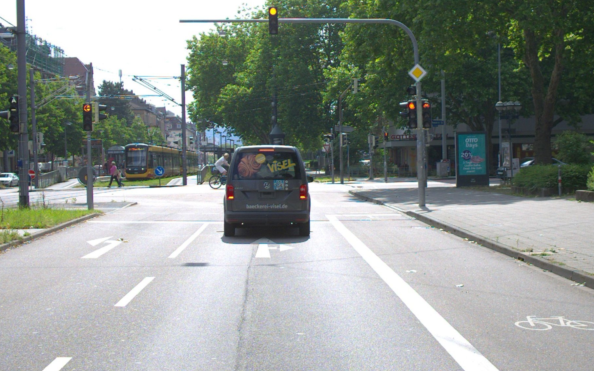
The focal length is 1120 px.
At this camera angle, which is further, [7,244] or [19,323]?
[7,244]

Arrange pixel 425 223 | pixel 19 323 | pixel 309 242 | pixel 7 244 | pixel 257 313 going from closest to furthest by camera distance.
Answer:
pixel 19 323
pixel 257 313
pixel 7 244
pixel 309 242
pixel 425 223

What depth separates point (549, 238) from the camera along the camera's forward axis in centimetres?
1978

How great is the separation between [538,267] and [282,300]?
5300 mm

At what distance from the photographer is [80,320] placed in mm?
10809

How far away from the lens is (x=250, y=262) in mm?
17072

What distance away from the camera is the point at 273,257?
698 inches

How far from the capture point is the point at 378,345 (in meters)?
9.35

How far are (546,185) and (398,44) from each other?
968 inches

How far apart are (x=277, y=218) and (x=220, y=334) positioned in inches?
473

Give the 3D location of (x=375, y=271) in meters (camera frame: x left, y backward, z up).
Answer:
(-1.08, -15.54, -1.19)

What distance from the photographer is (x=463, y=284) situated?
13901 millimetres

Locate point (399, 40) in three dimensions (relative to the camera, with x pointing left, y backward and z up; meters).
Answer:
(-5.38, -59.14, 7.58)

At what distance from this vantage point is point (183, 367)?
834 centimetres

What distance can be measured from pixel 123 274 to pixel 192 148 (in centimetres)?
5954

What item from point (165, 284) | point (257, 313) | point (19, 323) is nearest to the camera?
point (19, 323)

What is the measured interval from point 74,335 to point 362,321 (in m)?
2.80

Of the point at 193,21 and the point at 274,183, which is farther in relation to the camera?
the point at 193,21

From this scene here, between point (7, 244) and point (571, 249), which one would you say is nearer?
point (571, 249)

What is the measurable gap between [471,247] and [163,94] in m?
56.3

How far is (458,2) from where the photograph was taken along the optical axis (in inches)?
1750

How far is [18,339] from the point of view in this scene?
958cm

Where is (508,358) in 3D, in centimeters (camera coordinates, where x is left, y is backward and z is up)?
(-166, -883, -135)
